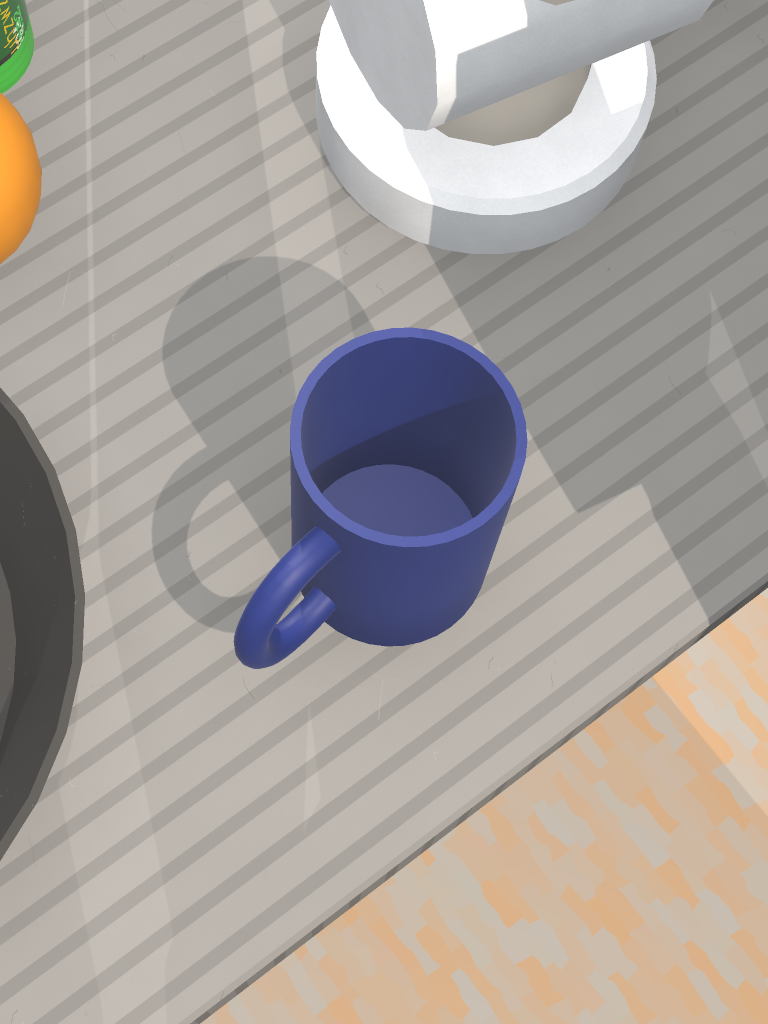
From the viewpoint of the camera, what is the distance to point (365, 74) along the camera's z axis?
0.533m

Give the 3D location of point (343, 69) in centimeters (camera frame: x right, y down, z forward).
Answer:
(-1.4, -15.3, 55.9)

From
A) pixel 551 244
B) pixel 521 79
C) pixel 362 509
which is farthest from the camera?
pixel 551 244

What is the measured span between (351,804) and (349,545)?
10.5 centimetres

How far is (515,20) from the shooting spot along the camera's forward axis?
0.468 m

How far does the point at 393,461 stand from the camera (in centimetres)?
54.0

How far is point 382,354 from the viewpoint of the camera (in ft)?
1.511

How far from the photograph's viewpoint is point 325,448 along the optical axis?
1.650 ft

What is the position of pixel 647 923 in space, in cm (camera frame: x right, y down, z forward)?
(19.4, 30.3, 118.6)

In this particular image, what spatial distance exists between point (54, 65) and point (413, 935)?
0.762 metres

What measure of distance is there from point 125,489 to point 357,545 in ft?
0.423

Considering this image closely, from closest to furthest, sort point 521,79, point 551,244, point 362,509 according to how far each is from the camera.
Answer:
point 521,79, point 362,509, point 551,244

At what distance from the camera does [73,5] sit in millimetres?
604

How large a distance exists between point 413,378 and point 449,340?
28 mm

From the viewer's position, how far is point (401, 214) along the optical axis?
0.561 m

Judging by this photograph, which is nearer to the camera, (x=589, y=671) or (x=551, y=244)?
(x=589, y=671)

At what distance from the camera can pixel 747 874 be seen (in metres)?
1.202

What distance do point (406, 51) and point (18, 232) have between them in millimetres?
144

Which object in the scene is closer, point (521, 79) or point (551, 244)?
point (521, 79)

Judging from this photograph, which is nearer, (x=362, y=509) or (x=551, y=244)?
(x=362, y=509)

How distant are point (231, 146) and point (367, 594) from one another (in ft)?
0.652

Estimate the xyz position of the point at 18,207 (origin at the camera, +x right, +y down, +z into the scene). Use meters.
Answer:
(-0.119, -0.099, 0.527)

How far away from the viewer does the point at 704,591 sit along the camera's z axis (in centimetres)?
53.7
